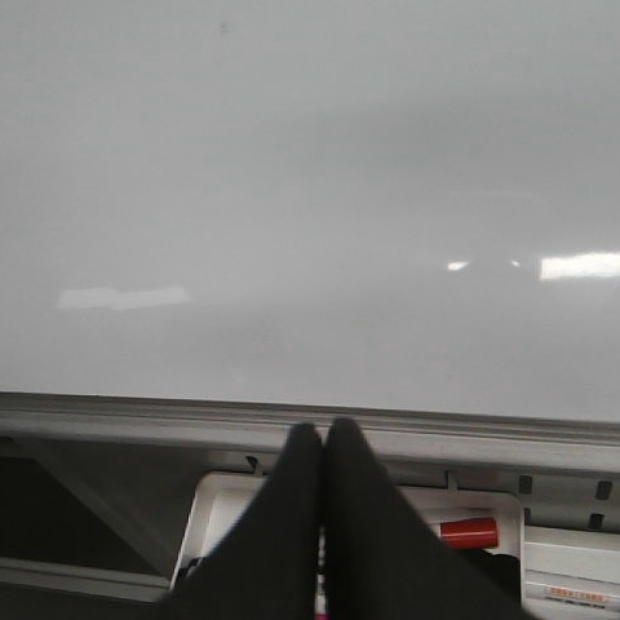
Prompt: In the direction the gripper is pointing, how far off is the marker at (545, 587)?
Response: It's 17.5 cm.

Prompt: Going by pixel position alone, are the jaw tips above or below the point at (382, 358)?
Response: The jaw tips appear below the point at (382, 358) in the frame.

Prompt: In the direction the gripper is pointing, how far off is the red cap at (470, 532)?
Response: It's 19.3 cm.

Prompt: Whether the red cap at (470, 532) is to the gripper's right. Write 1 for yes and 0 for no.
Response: 1

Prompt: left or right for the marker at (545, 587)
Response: I'd say right.

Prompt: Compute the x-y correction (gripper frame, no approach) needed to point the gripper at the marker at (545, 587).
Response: The alignment correction needed for the marker at (545, 587) in gripper coordinates is 12.1 cm to the right and 20.5 cm down.

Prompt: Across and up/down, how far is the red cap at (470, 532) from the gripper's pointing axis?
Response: The gripper should go 8.2 cm to the right and 18.3 cm down.

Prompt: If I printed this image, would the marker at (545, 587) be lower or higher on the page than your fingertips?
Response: In the image, the marker at (545, 587) appears lower than the fingertips.

